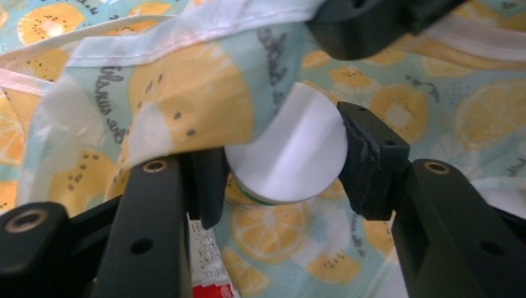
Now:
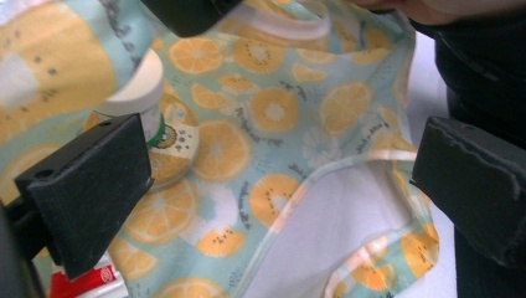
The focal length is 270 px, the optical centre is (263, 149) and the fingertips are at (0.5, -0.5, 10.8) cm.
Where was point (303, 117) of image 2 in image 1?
[433, 123]
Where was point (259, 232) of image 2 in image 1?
[375, 261]
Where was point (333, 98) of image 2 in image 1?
[478, 100]
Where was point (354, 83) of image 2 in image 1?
[517, 82]
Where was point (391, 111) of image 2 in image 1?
out of view
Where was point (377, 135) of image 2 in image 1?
out of view
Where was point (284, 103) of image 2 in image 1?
[410, 105]
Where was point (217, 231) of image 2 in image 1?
[328, 254]
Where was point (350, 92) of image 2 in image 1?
[509, 95]
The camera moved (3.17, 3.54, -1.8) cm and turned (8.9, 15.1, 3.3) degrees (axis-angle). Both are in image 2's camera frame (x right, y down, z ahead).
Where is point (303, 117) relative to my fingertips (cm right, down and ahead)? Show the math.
In image 1: (433, 123)
Lens distortion: small
Without the rotation = (433, 123) rotated by (-8.9, -15.1, -3.3) degrees = (345, 159)
Parallax in x = 345 − 303 = 42 px
Pixels from centre = 345 − 263 = 82 px
Depth = (focal length × move right − pixels from centre × move ahead) ÷ parallax = (270 × 3.17 − 82 × (-1.8)) ÷ 42 = (855.9 − (-147.6)) ÷ 42 = 1003.5 ÷ 42 = 23.9 cm
Right of the camera = (x − centre x) × depth ÷ focal length = (303 − 263) × 23.9 ÷ 270 = 3.5 cm
Down from the camera = (y − centre y) × depth ÷ focal length = (117 − 149) × 23.9 ÷ 270 = -2.8 cm
From the fingertips = (right, down, depth) − fingertips = (3.5, -2.8, 23.9) − (0.5, -0.5, 10.8) = (3.0, -2.3, 13.1) cm
Between the fingers? no
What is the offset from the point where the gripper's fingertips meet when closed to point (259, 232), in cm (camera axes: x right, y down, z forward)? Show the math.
In image 1: (375, 261)
Lens distortion: small
Without the rotation = (375, 261) rotated by (-8.9, -15.1, -3.3) degrees = (311, 298)
Parallax in y = 298 − 232 = 66 px
Pixels from centre = 298 − 149 = 149 px
Depth = (focal length × move down − pixels from centre × move ahead) ÷ parallax = (270 × 3.54 − 149 × (-1.8)) ÷ 66 = (955.8 − (-268.2)) ÷ 66 = 1224 ÷ 66 = 18.5 cm
Right of the camera = (x − centre x) × depth ÷ focal length = (259 − 263) × 18.5 ÷ 270 = -0.3 cm
Down from the camera = (y − centre y) × depth ÷ focal length = (232 − 149) × 18.5 ÷ 270 = 5.7 cm
From the fingertips = (right, down, depth) − fingertips = (-0.3, 5.7, 18.5) − (0.5, -0.5, 10.8) = (-0.8, 6.2, 7.7) cm
Between the fingers? no
